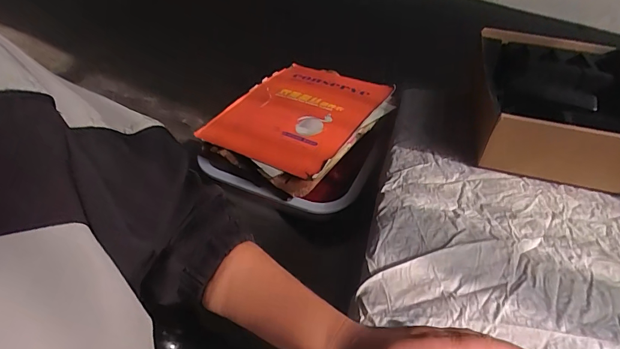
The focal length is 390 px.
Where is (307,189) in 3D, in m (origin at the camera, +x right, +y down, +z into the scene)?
(-0.003, 0.022, 0.584)

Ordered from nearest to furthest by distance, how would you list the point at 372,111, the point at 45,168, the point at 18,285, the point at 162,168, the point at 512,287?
the point at 18,285 → the point at 45,168 → the point at 162,168 → the point at 512,287 → the point at 372,111

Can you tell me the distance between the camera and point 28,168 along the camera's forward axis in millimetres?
186

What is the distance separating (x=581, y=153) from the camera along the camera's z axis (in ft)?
1.650

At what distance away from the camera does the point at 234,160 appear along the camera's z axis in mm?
625

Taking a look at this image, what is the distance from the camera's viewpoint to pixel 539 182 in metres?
0.539

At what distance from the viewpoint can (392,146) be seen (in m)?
0.612

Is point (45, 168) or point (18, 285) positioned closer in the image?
point (18, 285)

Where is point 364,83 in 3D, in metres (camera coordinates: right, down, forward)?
(0.109, -0.183, 0.782)

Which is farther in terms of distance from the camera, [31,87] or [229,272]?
[229,272]

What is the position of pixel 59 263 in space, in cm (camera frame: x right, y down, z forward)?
(-11.7, 4.2, 18.1)

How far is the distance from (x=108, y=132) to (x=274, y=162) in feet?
1.153

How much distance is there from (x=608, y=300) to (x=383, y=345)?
1.016 feet

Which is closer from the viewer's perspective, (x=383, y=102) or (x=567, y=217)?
(x=567, y=217)

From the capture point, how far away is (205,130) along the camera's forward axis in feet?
2.209

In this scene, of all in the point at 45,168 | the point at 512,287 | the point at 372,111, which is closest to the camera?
the point at 45,168

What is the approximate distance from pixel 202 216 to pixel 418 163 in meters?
0.357

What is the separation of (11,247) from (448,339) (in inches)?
10.05

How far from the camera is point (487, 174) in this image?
55.1 centimetres

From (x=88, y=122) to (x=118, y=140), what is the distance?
21mm

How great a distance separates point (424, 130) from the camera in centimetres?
65.1

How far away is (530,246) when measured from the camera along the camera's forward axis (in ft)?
1.510

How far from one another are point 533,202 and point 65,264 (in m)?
0.527
